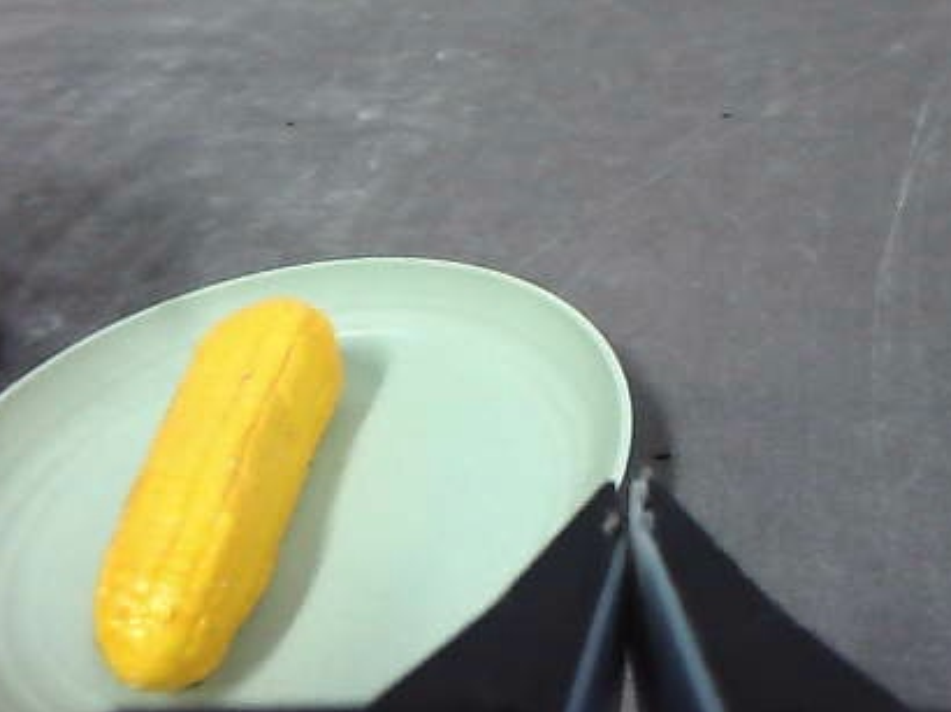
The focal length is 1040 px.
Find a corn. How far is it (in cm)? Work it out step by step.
Position in the image: (191, 553)
Opposite edges: (144, 466), (285, 519)
Size in pixels = √((285 − 144)² + (519 − 466)²) = 151 px
Physical size ≈ 3.8 cm
Distance = focal length × physical size ÷ size in pixels = 1040 × 3.8 ÷ 151 = 26.2 cm
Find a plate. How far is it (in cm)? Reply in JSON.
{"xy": [481, 423], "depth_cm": 32.7}
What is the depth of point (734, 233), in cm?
41.8
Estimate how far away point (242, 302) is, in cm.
36.7
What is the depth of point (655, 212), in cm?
43.8
